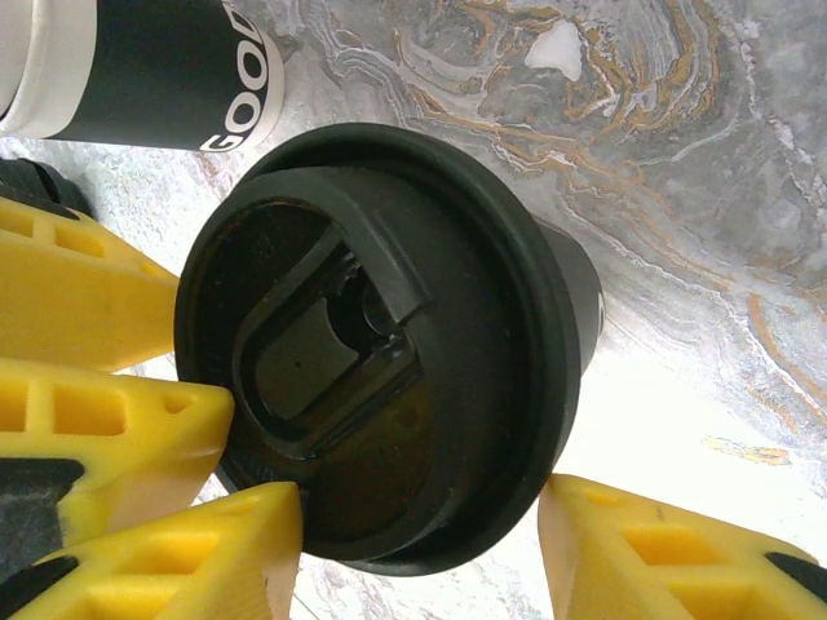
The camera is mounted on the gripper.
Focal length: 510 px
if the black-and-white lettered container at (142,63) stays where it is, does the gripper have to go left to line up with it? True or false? True.
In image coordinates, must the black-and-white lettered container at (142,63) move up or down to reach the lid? Down.
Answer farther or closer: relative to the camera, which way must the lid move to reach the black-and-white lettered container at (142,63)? Farther.
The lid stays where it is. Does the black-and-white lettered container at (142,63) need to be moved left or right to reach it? Right.
